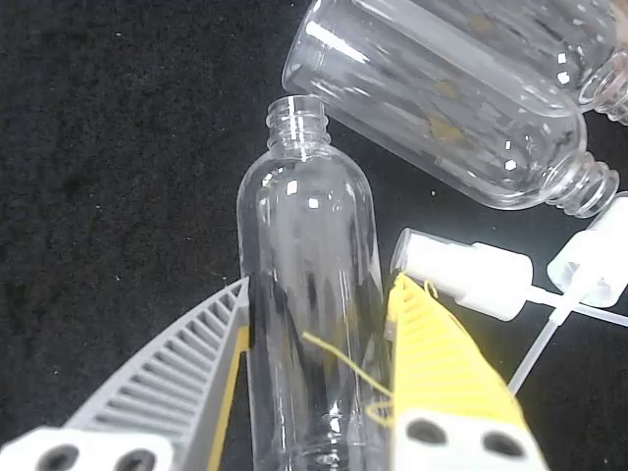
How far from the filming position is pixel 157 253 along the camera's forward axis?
16.1cm

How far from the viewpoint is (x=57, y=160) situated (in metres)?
0.16

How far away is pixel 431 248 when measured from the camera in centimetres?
16.4

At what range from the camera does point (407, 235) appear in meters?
0.17

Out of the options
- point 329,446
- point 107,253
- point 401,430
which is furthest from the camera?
point 107,253

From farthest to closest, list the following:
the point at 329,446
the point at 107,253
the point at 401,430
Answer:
the point at 107,253, the point at 329,446, the point at 401,430

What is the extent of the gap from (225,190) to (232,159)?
0.50 inches

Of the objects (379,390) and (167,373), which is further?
(379,390)

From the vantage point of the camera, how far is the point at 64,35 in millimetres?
171

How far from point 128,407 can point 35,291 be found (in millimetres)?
95

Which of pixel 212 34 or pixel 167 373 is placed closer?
pixel 167 373

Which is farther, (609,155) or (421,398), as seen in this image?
(609,155)

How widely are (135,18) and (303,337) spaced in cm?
14.1

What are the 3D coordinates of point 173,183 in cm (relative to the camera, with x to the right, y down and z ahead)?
(-4.8, -1.7, 16.6)

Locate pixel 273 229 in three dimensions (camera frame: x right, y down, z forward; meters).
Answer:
(-0.008, 0.000, 0.127)

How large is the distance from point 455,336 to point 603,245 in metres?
0.10

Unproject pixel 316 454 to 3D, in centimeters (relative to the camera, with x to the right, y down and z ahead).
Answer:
(0.4, 5.7, 11.4)

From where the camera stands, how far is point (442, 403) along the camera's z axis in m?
0.09

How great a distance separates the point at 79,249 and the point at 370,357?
0.356ft

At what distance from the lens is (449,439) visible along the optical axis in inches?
2.94

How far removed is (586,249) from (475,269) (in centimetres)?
4.3

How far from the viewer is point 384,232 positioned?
0.561 ft

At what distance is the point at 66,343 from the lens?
15.4 cm
